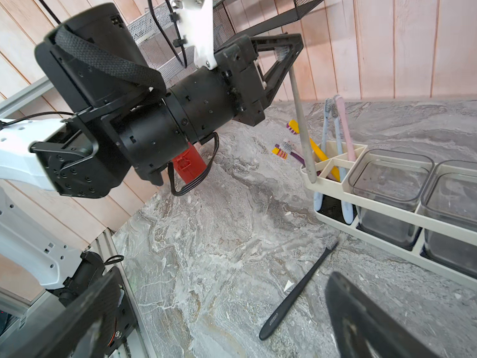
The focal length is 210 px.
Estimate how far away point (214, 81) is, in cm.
19.6
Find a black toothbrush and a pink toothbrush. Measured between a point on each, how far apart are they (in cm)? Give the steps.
Black toothbrush: at (279, 313), depth ≈ 32.3 cm
Pink toothbrush: at (341, 112), depth ≈ 32.7 cm
Offset across the image ≈ 30.0 cm
Depth offset = 32.7 - 32.3 = 0.4 cm
Total distance = √(offset across the image² + depth offset²) = √(30.0² + 0.4²) = 30.0 cm
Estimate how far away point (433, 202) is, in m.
0.238
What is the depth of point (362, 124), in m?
0.517
